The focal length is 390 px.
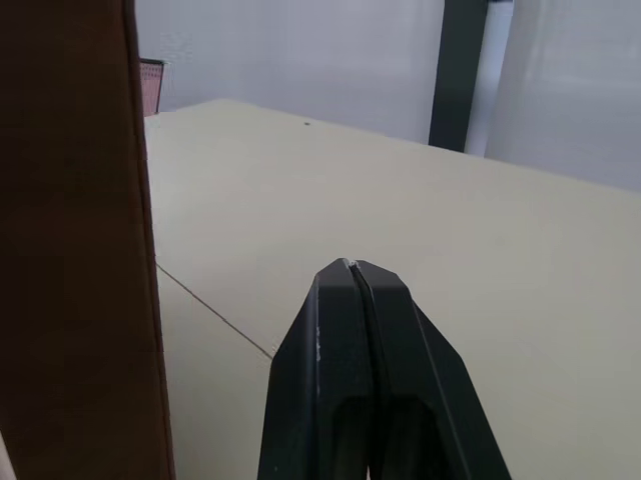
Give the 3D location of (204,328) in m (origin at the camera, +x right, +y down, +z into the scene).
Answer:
(-0.075, 0.057, 0.258)

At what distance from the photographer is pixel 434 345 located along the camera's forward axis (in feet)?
0.217

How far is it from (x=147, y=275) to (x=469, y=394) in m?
0.068

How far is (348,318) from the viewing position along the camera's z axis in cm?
6.8

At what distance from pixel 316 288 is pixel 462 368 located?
0.094 feet

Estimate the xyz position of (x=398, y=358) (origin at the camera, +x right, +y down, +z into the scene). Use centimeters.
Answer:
(1.2, 1.8, 6.2)

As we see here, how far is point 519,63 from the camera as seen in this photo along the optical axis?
578mm

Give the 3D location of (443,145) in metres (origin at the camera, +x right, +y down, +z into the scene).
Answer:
(0.215, -0.167, 0.675)

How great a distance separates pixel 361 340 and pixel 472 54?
0.637 metres

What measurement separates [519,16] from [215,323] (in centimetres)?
59.8

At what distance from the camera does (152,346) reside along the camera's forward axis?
0.085m

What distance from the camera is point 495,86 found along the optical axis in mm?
615

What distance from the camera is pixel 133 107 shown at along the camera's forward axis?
70mm

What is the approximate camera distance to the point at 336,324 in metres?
0.066

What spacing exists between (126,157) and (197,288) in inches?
9.21

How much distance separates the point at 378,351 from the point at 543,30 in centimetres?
65.2

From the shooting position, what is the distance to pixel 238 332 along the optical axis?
25.3 centimetres

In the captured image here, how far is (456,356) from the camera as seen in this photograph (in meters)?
0.066
